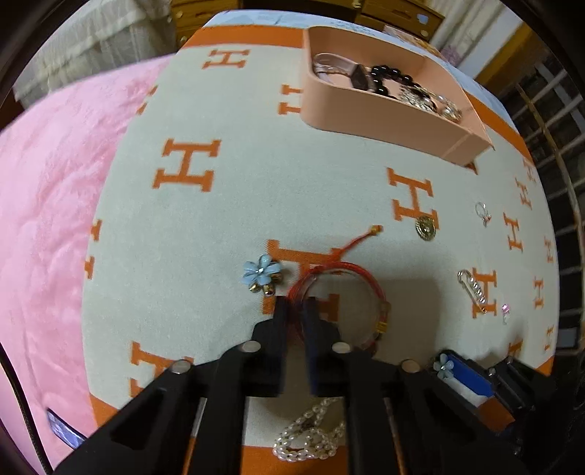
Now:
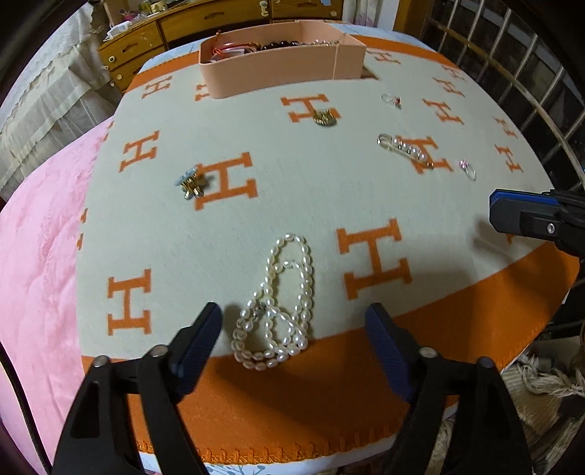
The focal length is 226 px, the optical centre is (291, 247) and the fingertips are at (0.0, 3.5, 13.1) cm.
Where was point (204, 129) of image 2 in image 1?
[283, 172]
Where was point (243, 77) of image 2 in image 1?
[353, 116]
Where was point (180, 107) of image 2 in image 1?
[254, 112]
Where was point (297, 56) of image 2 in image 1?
[424, 122]
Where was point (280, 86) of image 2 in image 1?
[386, 144]
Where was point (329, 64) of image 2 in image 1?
[447, 144]
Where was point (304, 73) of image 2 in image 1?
[419, 140]
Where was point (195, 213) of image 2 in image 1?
[261, 316]
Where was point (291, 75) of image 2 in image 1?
[404, 137]
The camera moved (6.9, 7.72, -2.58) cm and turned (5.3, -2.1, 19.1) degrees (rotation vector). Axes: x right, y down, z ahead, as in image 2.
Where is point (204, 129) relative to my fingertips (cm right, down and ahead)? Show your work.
Same point in image 1: (283, 172)
Lens distortion: too large to triangulate
Estimated depth ≈ 17.5 cm
Right of the camera ≈ -8.0 cm
Down from the camera ≈ -10.8 cm
Offset = (right, down, depth) − fingertips = (-8.0, -10.8, 17.5) − (0.0, 3.5, 13.1) = (-8.0, -14.3, 4.4) cm
Would the fingertips close on that exact spot? no
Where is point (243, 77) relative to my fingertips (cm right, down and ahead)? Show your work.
Same point in image 1: (353, 116)
Lens distortion: too large to triangulate
Estimated depth ≈ 17.5 cm
Right of the camera ≈ -4.8 cm
Down from the camera ≈ -17.1 cm
Offset = (right, down, depth) − fingertips = (-4.8, -17.1, 17.5) − (0.0, 3.5, 13.1) = (-4.8, -20.6, 4.4) cm
Would the fingertips close on that exact spot? no
